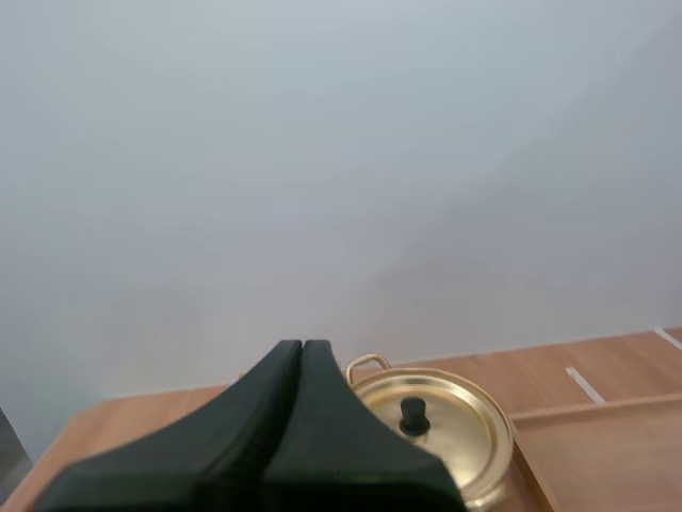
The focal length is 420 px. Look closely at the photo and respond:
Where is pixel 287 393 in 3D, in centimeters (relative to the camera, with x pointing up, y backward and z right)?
(-3.2, -9.4, -1.4)

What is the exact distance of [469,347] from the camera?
1.934 ft

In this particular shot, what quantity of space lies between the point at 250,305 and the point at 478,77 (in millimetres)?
389

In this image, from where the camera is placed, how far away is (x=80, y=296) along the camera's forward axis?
52.2 cm

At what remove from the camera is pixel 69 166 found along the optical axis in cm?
46.4

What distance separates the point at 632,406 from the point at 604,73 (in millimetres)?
372

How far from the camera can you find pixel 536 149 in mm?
494

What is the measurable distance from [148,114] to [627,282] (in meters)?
0.645

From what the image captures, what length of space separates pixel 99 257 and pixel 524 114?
538 mm

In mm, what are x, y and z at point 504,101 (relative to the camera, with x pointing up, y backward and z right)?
(175, -471, 178)

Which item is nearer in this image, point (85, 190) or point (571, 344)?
point (85, 190)

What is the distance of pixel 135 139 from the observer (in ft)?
1.504

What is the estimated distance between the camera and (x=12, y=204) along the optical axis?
475 mm

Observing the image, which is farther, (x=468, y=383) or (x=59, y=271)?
(x=59, y=271)

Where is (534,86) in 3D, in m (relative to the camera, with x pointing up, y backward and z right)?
(0.191, -0.468, 0.211)

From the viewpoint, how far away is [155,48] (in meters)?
0.427

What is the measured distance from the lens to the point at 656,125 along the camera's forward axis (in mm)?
493

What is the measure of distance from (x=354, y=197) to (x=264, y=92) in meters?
0.155

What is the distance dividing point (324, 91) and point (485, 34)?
0.184 metres

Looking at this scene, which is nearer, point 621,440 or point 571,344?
point 621,440

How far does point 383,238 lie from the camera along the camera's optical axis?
1.711 ft
